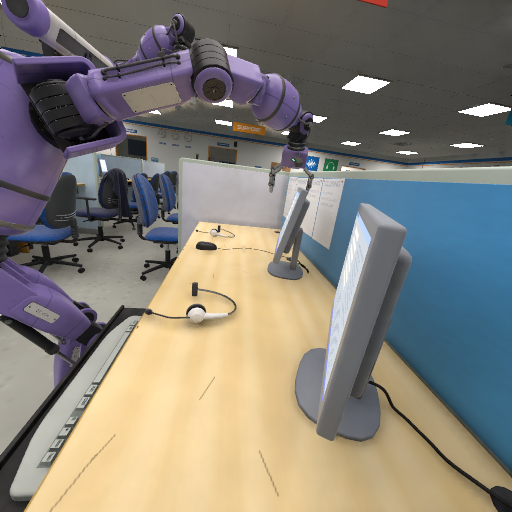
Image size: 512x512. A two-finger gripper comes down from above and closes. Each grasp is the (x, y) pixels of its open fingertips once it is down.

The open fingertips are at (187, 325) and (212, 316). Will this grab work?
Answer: No

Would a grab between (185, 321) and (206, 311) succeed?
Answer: Yes

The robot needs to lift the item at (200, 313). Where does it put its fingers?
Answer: [[191, 324], [209, 311]]

